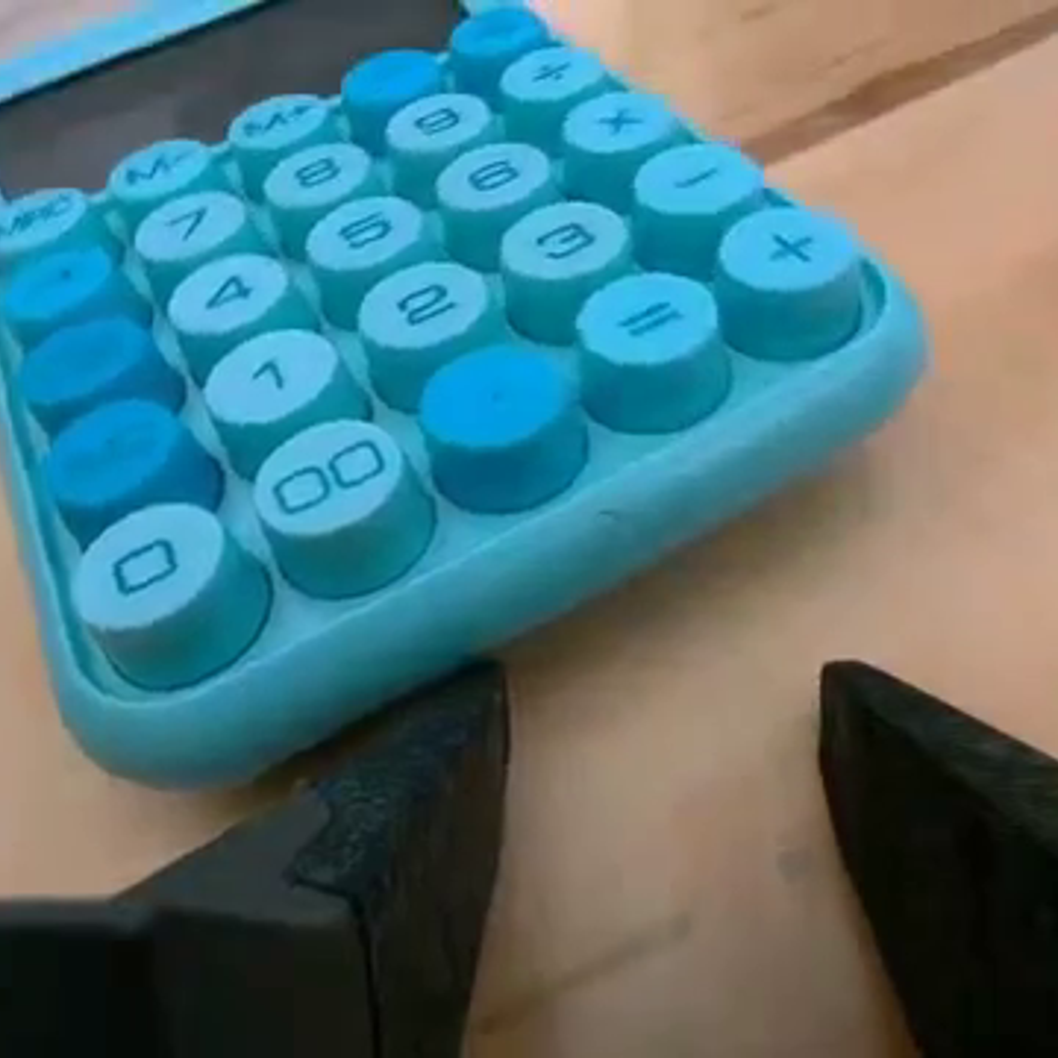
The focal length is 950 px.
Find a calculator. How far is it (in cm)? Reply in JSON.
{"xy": [421, 327], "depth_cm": 10.3}
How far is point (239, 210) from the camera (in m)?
0.12
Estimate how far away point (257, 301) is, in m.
0.11
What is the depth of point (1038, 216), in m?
0.16
